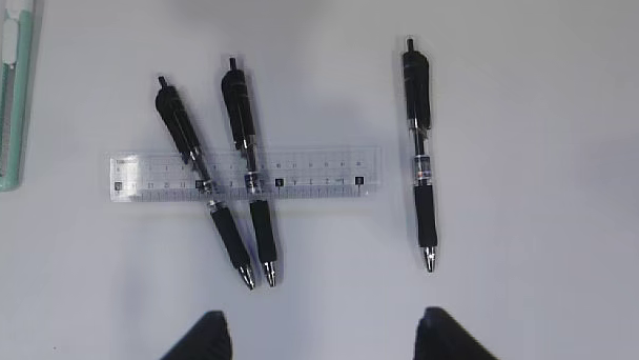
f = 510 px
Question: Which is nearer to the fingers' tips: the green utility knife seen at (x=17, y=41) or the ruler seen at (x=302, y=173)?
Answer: ruler

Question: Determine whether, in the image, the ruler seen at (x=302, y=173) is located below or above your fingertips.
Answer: above

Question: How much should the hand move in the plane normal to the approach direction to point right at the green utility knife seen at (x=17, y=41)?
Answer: left by 18.7 cm and up by 3.7 cm

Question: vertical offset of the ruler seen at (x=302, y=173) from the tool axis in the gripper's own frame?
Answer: down by 3.6 cm

